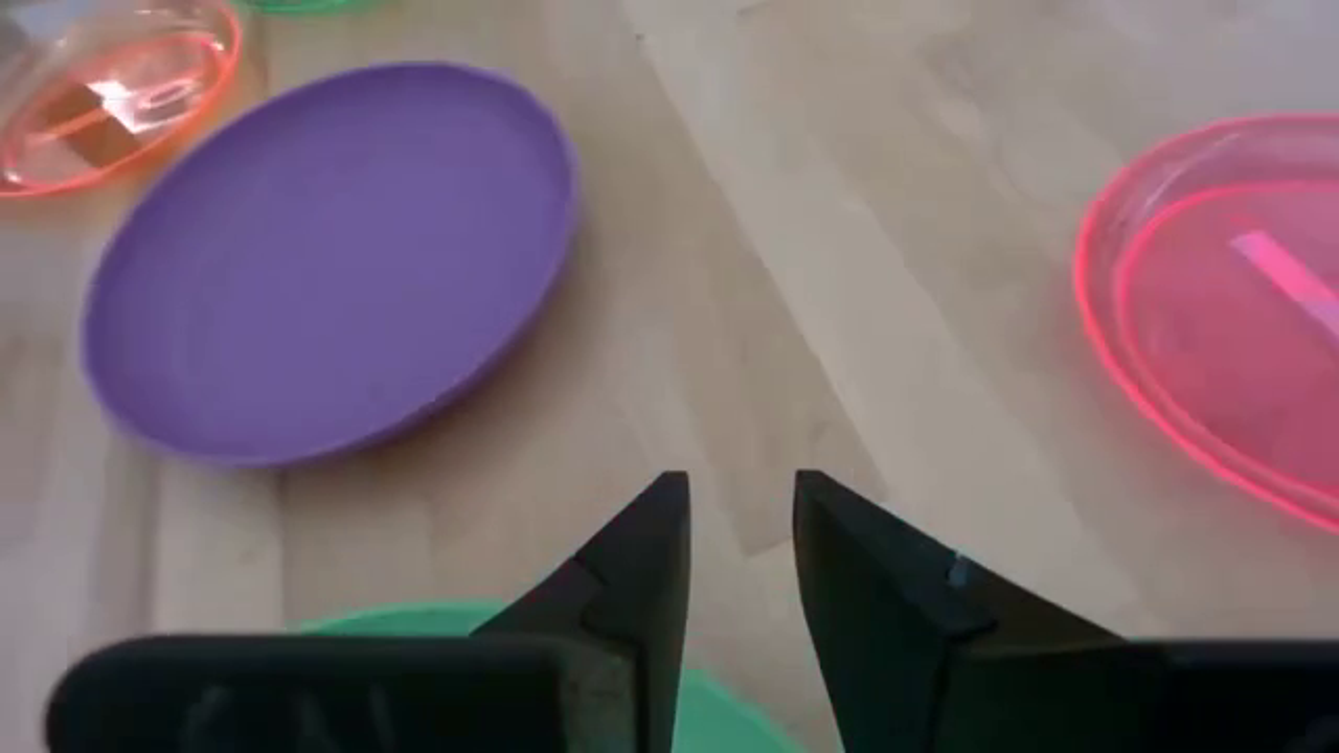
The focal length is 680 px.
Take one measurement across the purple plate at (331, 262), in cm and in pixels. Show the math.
Physical size ≈ 19.2 cm
Edge pixels: (101, 400), (560, 134)
Size in pixels = √((560 - 101)² + (400 - 134)²) = 531 px
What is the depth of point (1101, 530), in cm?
19.3
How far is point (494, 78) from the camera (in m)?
0.29
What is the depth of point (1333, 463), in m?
0.19
